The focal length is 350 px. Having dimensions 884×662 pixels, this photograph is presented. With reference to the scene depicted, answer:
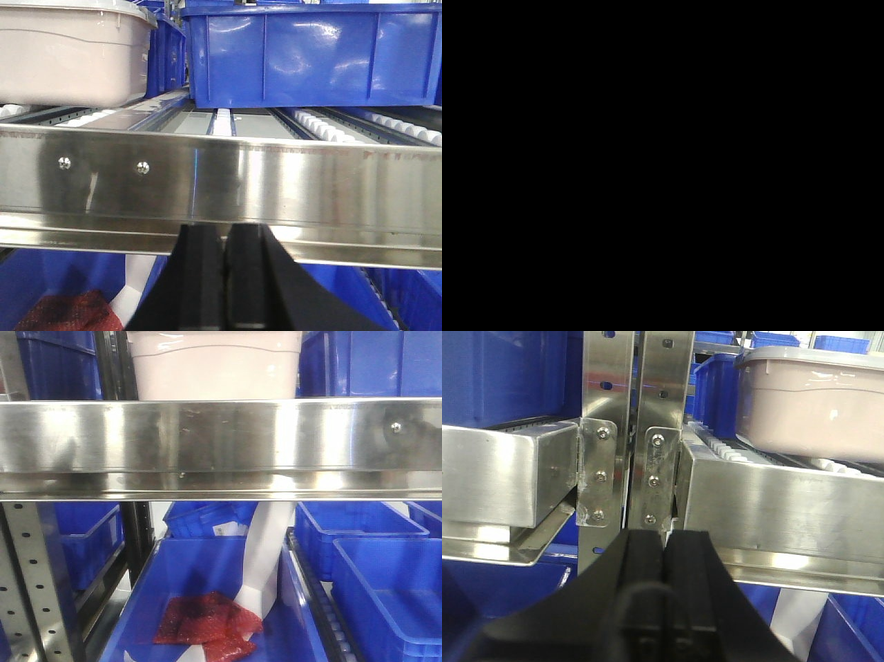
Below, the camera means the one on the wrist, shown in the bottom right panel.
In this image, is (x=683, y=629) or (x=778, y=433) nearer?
(x=683, y=629)

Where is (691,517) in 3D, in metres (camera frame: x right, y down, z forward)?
(0.022, 0.016, 0.271)

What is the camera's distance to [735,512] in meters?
0.27

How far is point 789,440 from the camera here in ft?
1.57

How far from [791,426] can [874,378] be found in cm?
11.2

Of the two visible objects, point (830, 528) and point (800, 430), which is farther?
point (800, 430)

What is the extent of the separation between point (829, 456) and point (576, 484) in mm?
355

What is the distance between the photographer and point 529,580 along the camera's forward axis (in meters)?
0.85

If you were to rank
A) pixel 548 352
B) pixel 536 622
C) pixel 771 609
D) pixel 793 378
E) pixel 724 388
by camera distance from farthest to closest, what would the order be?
pixel 771 609 > pixel 724 388 > pixel 548 352 > pixel 793 378 > pixel 536 622

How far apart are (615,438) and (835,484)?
212 millimetres

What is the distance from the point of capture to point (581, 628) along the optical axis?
0.06 m

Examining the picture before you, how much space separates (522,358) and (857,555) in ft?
1.48

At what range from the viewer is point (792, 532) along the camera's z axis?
273mm

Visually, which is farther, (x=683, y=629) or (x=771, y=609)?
(x=771, y=609)

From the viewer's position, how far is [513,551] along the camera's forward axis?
0.26 metres

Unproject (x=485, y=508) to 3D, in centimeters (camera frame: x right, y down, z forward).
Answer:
(-12.5, 0.9, 24.7)

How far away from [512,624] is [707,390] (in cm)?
77.7

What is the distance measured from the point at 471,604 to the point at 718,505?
2.852 ft

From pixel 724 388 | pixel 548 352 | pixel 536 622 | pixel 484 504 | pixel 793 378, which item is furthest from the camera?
pixel 724 388

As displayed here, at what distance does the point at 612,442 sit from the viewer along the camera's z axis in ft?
1.20

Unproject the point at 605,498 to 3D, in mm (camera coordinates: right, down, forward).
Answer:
(-64, 2, 390)

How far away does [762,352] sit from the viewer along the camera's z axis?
1.372 ft

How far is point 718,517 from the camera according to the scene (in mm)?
268
